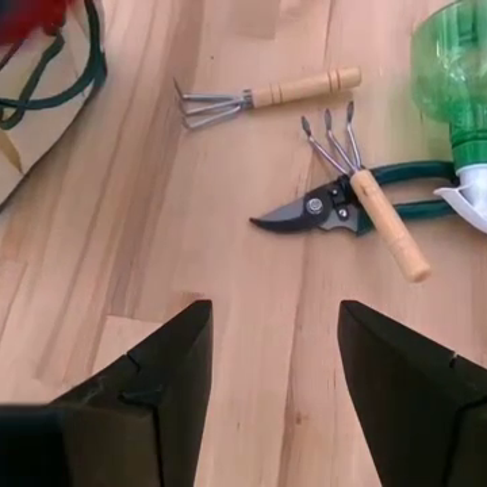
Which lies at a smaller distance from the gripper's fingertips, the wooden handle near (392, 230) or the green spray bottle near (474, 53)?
wooden handle
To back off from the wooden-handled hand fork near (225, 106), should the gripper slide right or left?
right
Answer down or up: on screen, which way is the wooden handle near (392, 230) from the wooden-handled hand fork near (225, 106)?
down
